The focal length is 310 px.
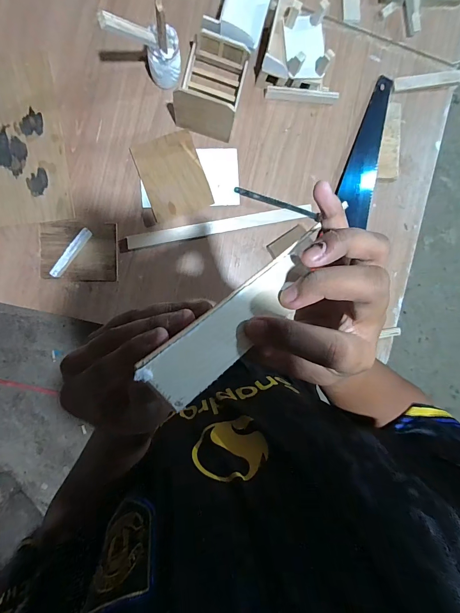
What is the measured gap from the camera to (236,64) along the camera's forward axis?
2.185 ft

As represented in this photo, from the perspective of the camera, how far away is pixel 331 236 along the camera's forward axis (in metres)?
0.17

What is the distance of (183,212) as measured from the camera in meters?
0.68

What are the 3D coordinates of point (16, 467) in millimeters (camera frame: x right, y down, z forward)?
(-901, 679, 1312)

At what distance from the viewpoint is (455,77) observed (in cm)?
73.3

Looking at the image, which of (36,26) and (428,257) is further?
(428,257)

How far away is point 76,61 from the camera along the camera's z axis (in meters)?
0.65

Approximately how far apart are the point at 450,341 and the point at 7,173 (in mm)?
1928

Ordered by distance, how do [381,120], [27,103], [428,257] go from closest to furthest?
[27,103] → [381,120] → [428,257]

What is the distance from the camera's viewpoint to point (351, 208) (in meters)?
0.72

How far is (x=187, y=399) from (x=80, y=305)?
0.60 m

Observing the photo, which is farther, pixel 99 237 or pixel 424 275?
pixel 424 275

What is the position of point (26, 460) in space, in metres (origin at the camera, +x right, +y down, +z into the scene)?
(-0.870, 0.657, 1.330)

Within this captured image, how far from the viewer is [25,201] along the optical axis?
0.64 metres

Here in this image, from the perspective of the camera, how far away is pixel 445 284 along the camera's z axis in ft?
5.20

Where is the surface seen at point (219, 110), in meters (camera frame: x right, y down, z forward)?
(-0.020, -0.375, 0.596)

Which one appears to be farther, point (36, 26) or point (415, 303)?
point (415, 303)

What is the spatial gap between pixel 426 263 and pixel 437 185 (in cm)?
40.0

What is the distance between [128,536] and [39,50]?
863 millimetres

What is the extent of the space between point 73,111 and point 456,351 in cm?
191.5

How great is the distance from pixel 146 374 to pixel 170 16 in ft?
2.73

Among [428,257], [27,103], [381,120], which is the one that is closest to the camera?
[27,103]

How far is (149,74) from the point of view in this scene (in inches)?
25.81
